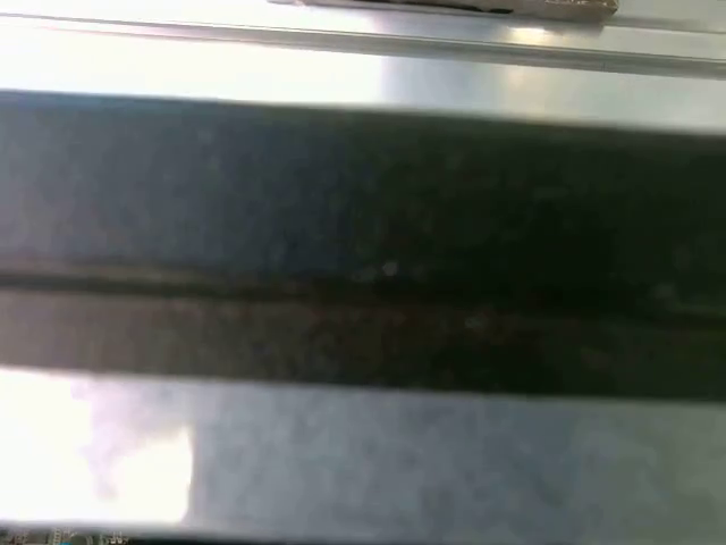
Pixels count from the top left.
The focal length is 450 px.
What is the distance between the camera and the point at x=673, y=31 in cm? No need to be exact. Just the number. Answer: 21
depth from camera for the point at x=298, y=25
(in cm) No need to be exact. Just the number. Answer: 20
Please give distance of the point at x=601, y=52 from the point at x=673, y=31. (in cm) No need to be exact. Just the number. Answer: 4
